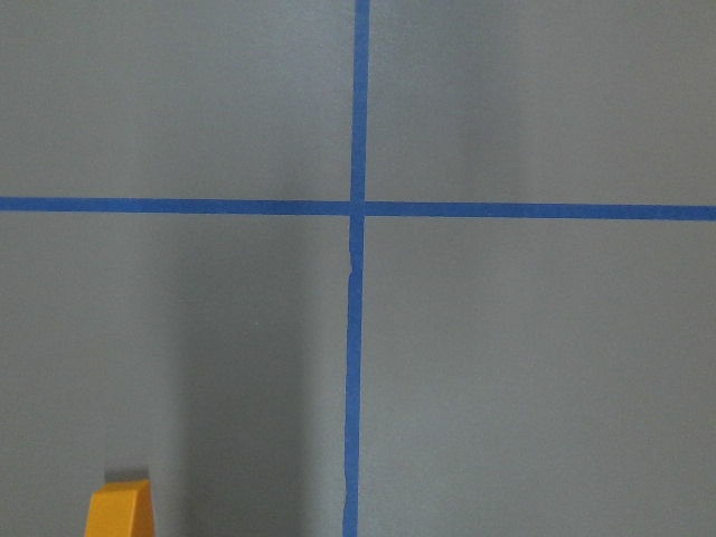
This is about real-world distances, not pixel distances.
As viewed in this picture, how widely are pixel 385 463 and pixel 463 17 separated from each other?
12.35 inches

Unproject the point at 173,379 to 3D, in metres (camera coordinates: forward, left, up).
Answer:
(0.360, 0.129, -0.079)

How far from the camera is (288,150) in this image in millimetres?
360

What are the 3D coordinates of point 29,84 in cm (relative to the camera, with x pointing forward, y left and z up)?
(36.5, 23.3, 12.9)

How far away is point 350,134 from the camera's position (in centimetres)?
36.0

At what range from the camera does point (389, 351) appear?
357 millimetres

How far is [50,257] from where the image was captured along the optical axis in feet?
1.190

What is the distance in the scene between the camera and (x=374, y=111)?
1.179ft

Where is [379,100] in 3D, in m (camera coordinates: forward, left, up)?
(0.360, -0.014, 0.116)

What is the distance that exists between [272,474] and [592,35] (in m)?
0.376

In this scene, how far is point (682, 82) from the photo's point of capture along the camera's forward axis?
1.167 ft

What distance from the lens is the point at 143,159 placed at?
0.362 metres

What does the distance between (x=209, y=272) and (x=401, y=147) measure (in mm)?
159

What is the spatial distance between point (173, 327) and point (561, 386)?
271mm

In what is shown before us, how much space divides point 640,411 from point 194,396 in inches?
12.11

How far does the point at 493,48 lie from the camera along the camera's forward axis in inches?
14.10

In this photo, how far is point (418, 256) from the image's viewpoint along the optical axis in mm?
358

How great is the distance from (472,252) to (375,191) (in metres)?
0.079
